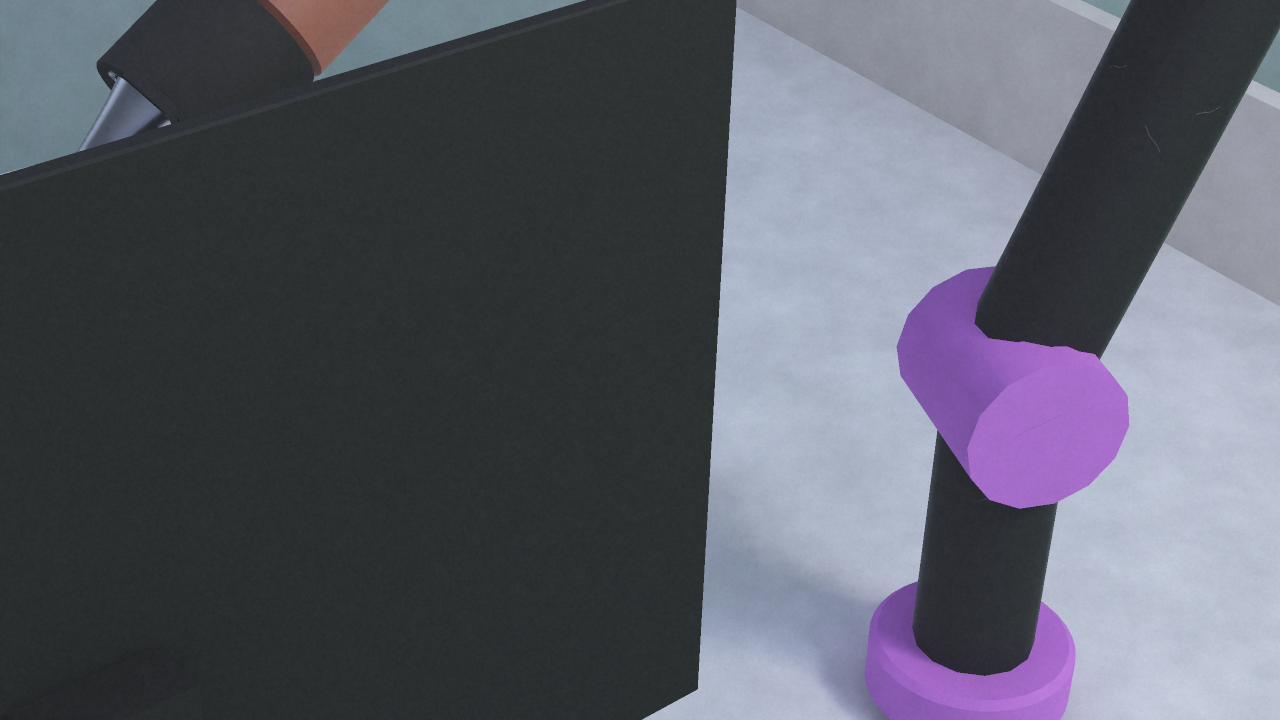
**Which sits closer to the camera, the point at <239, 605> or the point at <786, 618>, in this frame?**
point at <239, 605>

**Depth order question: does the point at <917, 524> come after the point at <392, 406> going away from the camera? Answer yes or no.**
Yes

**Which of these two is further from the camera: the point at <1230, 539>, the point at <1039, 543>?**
point at <1230, 539>

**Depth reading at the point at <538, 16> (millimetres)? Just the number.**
692

